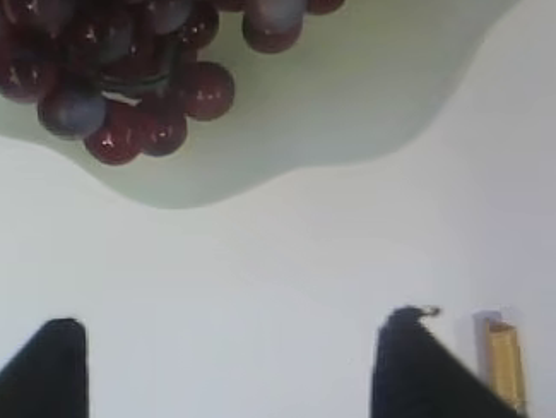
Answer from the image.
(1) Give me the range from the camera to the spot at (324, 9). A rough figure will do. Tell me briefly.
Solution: The spot at (324, 9) sits 10 inches from the camera.
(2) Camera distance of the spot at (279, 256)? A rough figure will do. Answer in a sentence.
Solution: In this image, the depth of the spot at (279, 256) is roughly 13 inches.
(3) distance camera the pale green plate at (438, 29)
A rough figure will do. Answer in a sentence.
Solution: Along the camera's viewing axis, the pale green plate at (438, 29) is 11 inches out.
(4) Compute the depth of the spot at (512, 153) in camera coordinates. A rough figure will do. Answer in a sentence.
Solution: In camera coordinates, the spot at (512, 153) has a depth of 13 inches.
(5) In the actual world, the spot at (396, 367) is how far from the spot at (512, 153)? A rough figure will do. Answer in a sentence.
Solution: A straight line from the spot at (396, 367) to the spot at (512, 153) would be 9 inches long.
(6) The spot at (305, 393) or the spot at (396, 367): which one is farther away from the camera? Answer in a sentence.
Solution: From the camera's viewpoint, the farther of the spot at (305, 393) and the spot at (396, 367) is the spot at (305, 393).
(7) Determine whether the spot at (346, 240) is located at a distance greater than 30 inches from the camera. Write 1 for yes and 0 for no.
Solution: 0
